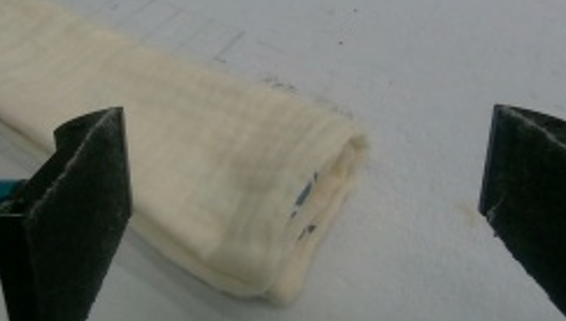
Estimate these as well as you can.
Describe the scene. A folded, cream-colored cloth lies on a pale, whitish surface with a few faint dark marks. Two dark gripper fingers reach in from the left and right edges, and the gripper appears open.
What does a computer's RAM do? It temporarily holds the data and programs the computer is currently using.
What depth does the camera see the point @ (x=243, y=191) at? It's roughly 166 millimeters from the lens.
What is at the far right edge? It is one of the gripper's dark fingers.
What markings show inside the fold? Small dark bluish patches
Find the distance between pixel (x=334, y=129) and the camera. Pixel (x=334, y=129) sits about 170 millimeters away.
